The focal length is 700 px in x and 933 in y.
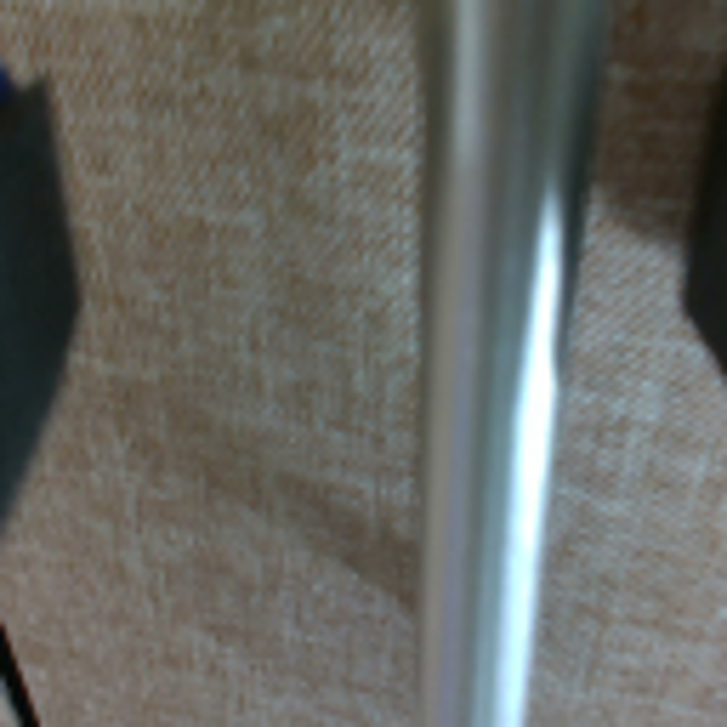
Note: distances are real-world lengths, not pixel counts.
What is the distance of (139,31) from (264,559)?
62mm

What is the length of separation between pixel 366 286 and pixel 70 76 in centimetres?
3.9

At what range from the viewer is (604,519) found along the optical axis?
3.60 inches

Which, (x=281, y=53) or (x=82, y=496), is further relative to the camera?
(x=82, y=496)

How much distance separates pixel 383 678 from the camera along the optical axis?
11.8 cm

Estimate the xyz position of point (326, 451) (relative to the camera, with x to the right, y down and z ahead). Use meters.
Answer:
(-0.005, 0.009, 0.098)

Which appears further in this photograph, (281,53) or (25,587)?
(25,587)

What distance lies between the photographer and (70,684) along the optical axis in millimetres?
143

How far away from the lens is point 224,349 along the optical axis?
94mm

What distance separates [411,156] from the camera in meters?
0.075

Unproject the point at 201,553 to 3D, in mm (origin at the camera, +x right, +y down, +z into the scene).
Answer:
(-27, 23, 115)

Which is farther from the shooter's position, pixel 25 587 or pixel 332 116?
pixel 25 587

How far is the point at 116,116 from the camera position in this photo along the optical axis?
83mm

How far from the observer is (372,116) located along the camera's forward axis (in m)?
0.075

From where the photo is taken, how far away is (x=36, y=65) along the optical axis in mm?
82

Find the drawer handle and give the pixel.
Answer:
(514, 372)

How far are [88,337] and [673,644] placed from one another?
3.46 inches
